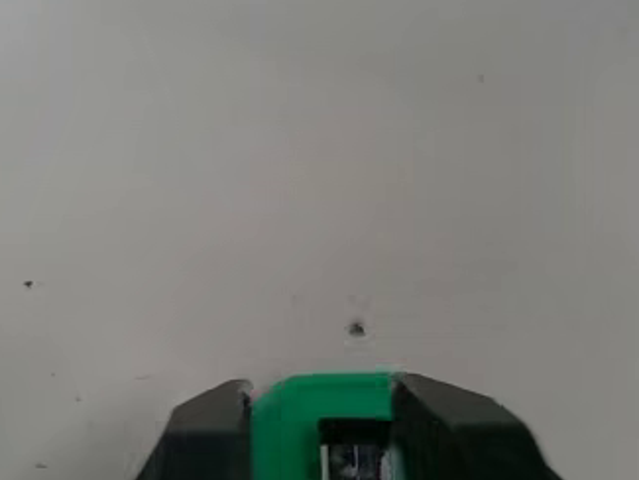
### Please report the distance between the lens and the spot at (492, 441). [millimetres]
Roughly 76 millimetres from the viewpoint.

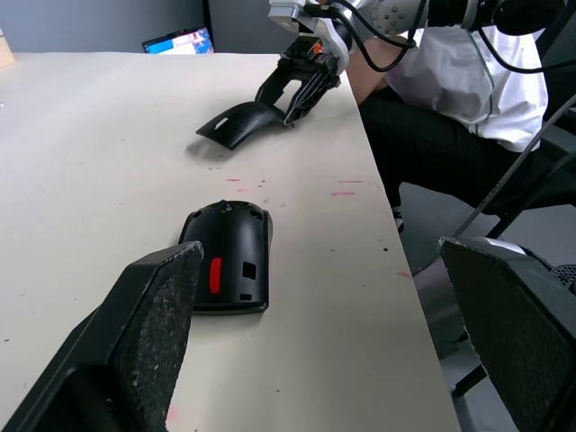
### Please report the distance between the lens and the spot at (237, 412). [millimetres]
Roughly 159 millimetres from the viewpoint.

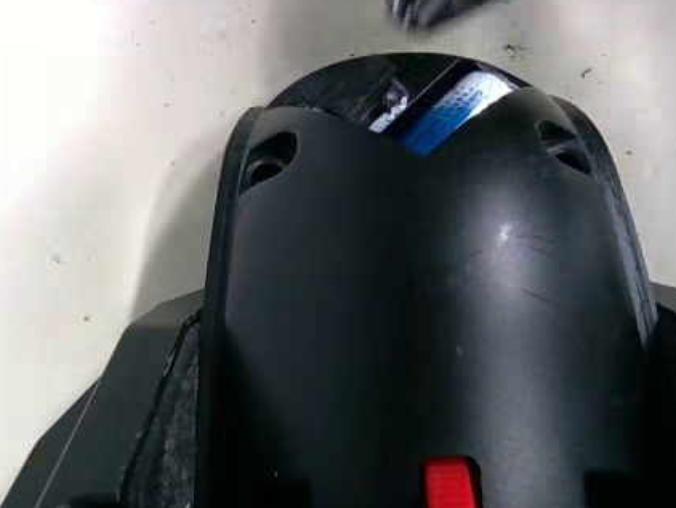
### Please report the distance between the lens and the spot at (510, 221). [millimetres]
Roughly 82 millimetres from the viewpoint.

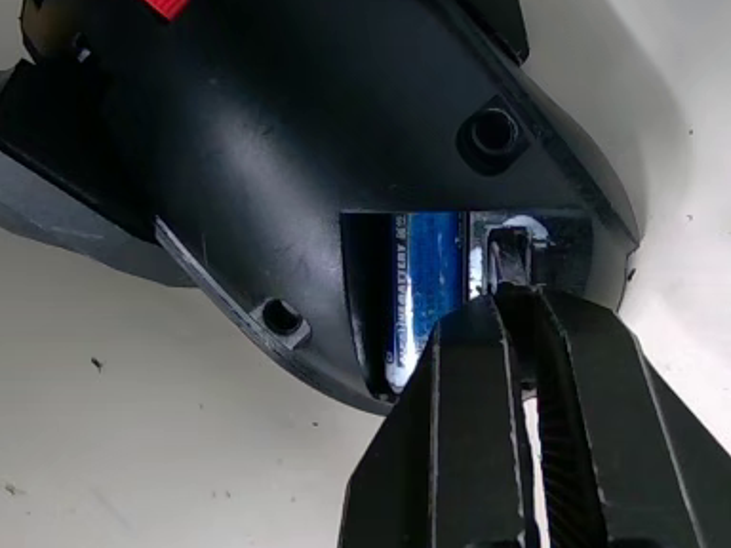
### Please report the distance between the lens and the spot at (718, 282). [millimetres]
Roughly 119 millimetres from the viewpoint.

